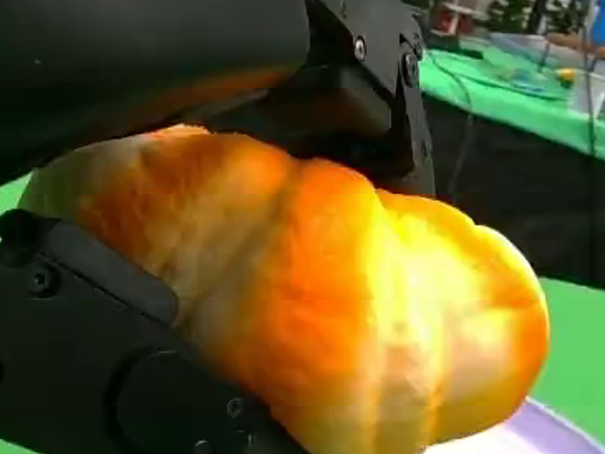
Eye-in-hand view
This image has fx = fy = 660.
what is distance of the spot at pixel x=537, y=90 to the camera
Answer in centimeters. 104.5
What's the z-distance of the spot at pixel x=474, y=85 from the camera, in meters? 0.954
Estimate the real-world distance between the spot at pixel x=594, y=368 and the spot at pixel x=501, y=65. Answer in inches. 35.6
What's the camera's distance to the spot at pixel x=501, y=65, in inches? 47.6
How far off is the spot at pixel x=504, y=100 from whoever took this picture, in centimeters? 93.1
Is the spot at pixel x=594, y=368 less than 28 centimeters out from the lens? no
